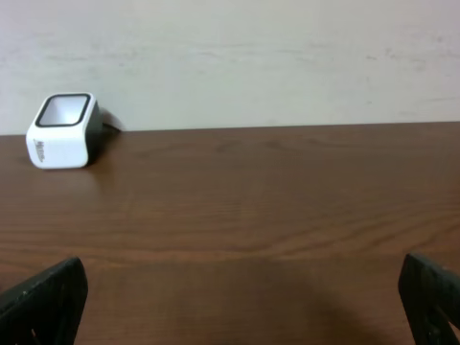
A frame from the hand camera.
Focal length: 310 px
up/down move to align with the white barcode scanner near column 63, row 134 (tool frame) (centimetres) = 6.8 down
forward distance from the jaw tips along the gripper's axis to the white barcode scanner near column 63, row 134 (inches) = 14.2
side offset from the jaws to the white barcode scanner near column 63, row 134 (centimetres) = 25.9 left
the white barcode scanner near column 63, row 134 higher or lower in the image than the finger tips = higher
